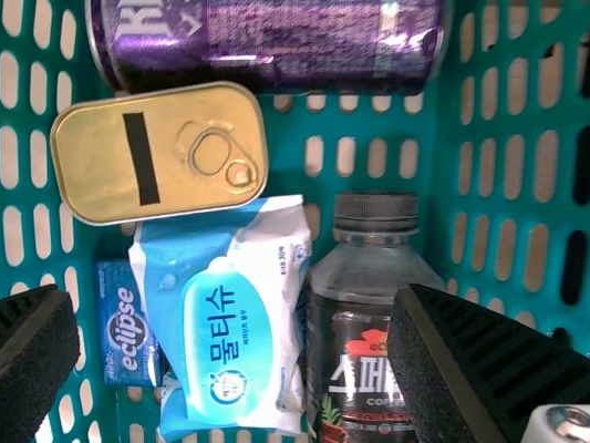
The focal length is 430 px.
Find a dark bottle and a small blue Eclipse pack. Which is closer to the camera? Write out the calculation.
Dark bottle: at (365, 388), depth ≈ 20.0 cm
Small blue Eclipse pack: at (127, 322), depth ≈ 24.8 cm
Depths: 20.0 < 24.8
Closer: dark bottle
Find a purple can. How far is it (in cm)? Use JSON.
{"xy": [269, 42], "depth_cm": 18.5}
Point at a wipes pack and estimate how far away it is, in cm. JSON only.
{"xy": [230, 332], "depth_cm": 21.1}
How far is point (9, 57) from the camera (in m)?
0.181
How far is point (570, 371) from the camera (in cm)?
7.7
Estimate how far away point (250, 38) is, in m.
0.184
